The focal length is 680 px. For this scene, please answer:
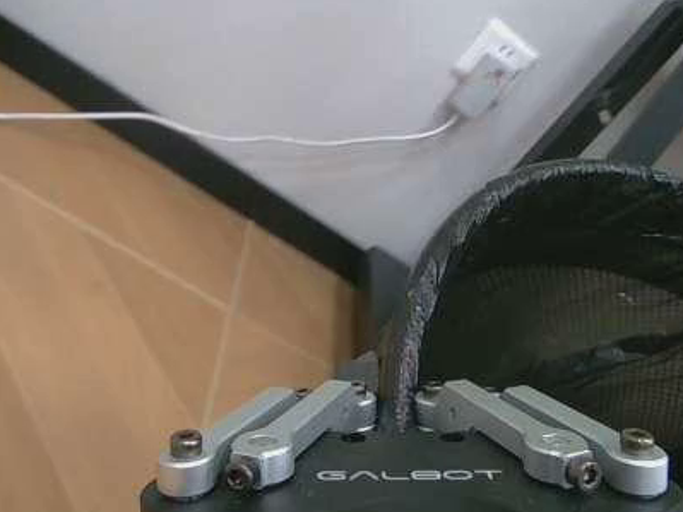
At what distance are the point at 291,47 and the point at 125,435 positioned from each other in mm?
537

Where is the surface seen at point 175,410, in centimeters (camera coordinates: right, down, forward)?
(-15.0, 14.0, 62.4)

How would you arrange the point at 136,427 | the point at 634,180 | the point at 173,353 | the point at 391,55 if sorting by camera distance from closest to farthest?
1. the point at 634,180
2. the point at 136,427
3. the point at 173,353
4. the point at 391,55

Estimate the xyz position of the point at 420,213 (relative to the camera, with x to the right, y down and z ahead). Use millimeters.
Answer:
(117, -64, 999)

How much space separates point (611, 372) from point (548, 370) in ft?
0.084

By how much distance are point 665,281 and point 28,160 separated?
0.706 m

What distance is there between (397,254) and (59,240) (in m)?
0.503

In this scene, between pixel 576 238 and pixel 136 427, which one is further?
pixel 136 427

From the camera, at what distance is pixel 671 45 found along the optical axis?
75.8cm

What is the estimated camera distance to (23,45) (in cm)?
86.5

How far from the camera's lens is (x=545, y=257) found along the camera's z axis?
26.9 centimetres

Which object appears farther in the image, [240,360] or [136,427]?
[240,360]

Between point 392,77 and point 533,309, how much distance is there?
679 millimetres

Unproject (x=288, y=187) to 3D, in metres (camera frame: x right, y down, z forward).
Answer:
(-0.076, -0.099, 0.976)

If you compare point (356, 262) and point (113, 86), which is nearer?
point (113, 86)

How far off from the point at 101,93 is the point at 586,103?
620mm

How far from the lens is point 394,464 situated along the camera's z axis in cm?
14.6

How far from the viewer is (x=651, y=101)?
26.60 inches

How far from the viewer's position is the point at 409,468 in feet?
0.470

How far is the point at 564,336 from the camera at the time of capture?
277 millimetres

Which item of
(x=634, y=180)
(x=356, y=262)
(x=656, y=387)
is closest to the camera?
(x=634, y=180)

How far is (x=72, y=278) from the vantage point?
26.29 inches

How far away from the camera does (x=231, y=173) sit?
0.957 meters
